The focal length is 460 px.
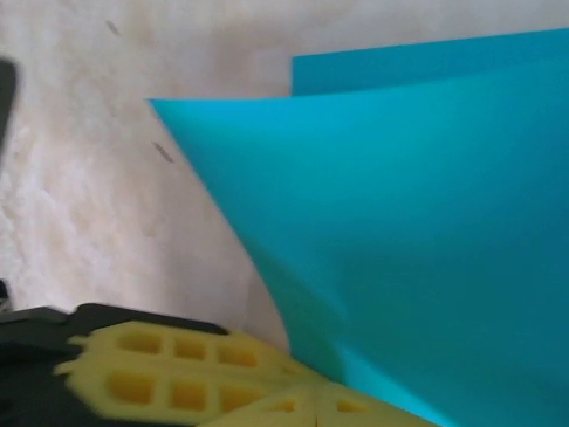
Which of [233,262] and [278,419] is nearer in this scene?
[278,419]

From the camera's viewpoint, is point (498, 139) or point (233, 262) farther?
point (233, 262)

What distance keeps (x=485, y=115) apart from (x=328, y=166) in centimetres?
3.7

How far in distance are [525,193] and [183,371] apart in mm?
78

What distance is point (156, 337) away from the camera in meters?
0.114

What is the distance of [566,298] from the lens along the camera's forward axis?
72 millimetres

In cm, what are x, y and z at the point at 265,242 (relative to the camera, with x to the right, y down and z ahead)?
(-0.5, 0.8, 12.7)

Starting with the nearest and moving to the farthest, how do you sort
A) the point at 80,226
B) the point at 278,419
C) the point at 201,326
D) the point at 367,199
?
the point at 278,419, the point at 367,199, the point at 201,326, the point at 80,226

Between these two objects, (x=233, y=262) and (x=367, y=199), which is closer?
(x=367, y=199)

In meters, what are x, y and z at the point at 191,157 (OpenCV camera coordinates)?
(-0.029, -0.018, 0.150)

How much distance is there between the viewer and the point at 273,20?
11.8cm

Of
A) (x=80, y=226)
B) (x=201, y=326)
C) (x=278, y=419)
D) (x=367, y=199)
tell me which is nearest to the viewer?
(x=278, y=419)

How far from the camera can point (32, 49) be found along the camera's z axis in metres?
0.241

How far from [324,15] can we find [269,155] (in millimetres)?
35

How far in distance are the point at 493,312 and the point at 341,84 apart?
0.192 ft

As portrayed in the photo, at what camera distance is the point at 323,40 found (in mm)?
107

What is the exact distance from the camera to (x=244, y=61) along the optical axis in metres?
0.128

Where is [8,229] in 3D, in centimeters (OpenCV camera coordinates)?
(-18.5, 1.1, 32.1)

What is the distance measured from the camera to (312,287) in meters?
0.116

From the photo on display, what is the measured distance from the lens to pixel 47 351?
9.9cm

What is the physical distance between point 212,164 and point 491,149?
0.086 metres

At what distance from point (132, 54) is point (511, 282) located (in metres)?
0.148

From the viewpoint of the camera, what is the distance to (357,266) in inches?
4.09
